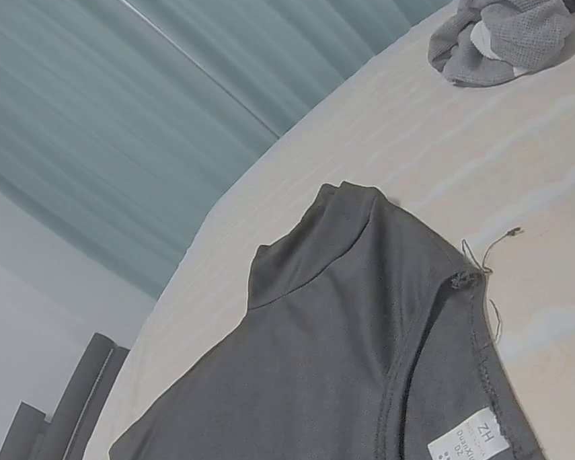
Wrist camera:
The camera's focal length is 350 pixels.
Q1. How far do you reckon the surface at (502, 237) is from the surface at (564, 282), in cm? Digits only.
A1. 5.1

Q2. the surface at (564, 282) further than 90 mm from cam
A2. Yes.

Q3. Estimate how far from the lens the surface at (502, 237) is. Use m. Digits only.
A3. 0.169

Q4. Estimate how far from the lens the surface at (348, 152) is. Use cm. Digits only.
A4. 51.3

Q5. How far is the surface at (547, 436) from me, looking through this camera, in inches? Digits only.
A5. 3.3

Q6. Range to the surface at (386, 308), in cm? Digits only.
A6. 19.9

